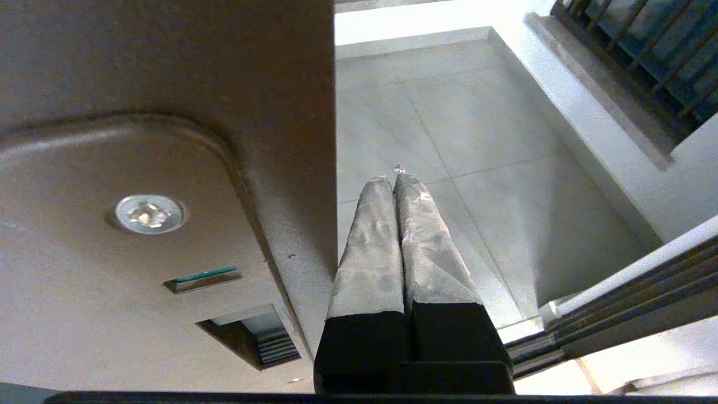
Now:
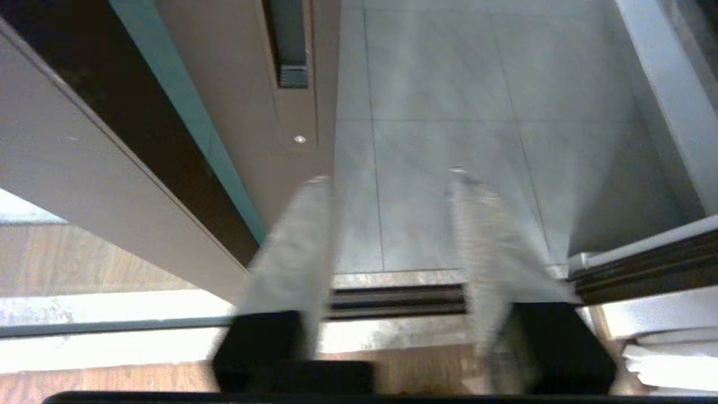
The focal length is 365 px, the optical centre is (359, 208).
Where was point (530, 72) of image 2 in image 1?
[453, 128]
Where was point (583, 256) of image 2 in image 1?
[553, 304]
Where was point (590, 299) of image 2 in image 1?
[572, 350]
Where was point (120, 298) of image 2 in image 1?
out of view
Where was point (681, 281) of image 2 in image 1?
[654, 323]
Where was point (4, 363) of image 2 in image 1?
out of view
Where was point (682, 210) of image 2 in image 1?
[631, 228]
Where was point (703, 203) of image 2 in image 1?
[647, 219]
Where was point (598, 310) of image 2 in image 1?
[585, 361]
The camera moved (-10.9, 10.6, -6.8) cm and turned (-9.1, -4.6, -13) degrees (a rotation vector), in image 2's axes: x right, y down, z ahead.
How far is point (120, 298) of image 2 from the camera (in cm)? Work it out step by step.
Match in image 1: out of view, so can't triangulate
Depth ≈ 114.4 cm
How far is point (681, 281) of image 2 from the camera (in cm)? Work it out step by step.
Match in image 1: (654, 323)
Lens distortion: too large to triangulate
Depth ≈ 85.5 cm
